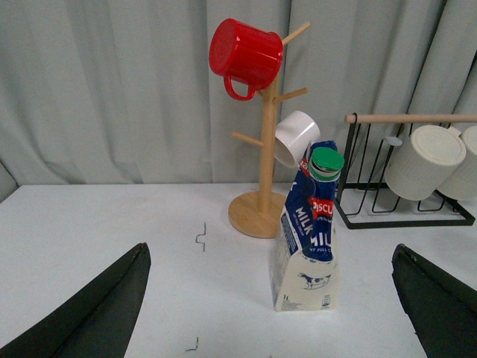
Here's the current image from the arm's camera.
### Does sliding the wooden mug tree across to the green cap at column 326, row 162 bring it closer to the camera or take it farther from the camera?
closer

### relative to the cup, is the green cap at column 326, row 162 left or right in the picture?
right

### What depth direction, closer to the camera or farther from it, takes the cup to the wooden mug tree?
farther

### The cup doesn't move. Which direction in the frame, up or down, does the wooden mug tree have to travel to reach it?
up

